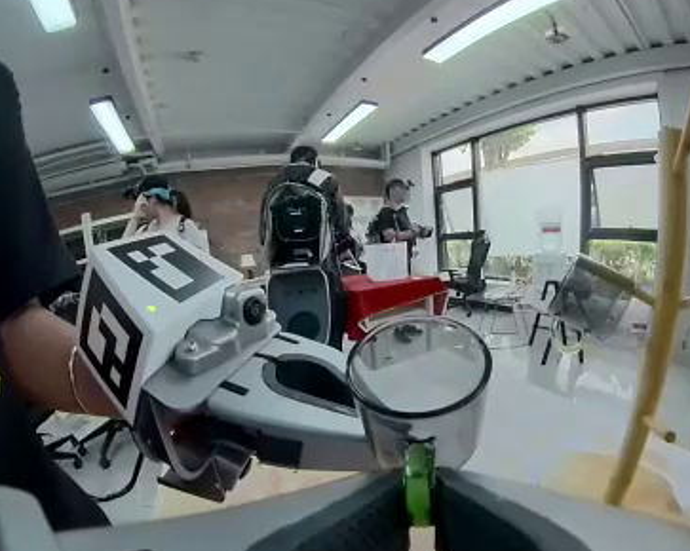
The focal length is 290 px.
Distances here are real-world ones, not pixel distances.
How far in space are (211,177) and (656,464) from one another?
5318 millimetres

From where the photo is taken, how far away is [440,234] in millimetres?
5031

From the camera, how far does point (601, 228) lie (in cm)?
247.5

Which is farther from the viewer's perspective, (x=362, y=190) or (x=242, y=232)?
(x=362, y=190)

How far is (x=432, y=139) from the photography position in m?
4.495

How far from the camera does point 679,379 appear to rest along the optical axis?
3.618 ft

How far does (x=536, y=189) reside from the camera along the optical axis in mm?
3234

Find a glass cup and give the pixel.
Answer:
(419, 382)

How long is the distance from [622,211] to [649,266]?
69.1cm

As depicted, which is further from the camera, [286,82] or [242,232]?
[242,232]

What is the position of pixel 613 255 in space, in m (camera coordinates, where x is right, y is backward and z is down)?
(2.946, -2.369, -0.371)

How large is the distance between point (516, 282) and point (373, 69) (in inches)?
125.55

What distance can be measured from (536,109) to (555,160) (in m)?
0.683

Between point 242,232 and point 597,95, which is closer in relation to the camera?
point 597,95

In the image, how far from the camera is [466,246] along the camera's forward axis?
454.7 centimetres

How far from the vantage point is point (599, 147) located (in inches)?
94.14

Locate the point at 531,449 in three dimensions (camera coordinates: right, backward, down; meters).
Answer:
(0.226, -0.263, 0.215)

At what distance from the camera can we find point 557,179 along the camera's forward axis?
115.76 inches
